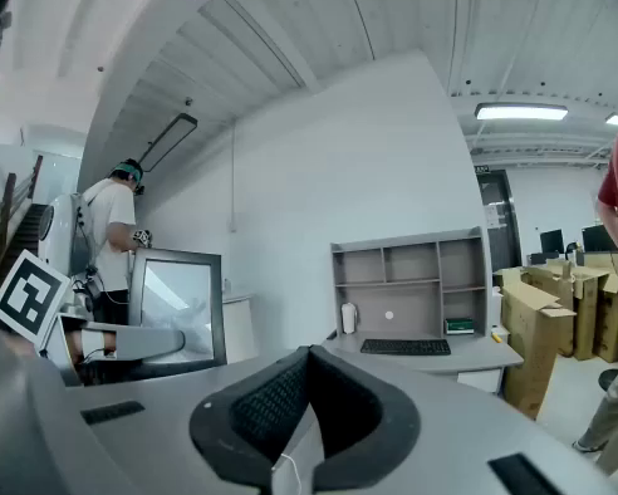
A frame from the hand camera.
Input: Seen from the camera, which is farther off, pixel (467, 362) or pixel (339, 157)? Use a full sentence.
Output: Between pixel (467, 362) and pixel (339, 157), the object deeper in the scene is pixel (339, 157).
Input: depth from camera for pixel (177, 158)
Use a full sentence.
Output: Pixel (177, 158) is at a depth of 2.36 m.
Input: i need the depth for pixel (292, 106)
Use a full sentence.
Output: The photo places pixel (292, 106) at a depth of 1.56 m.
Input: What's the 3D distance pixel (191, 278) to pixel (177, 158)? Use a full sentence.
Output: From pixel (191, 278) to pixel (177, 158) it is 3.11 m.
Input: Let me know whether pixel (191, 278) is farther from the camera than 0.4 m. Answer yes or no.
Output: no
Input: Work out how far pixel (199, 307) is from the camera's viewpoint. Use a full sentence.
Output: Along the camera's viewing axis, pixel (199, 307) is 0.22 m out.
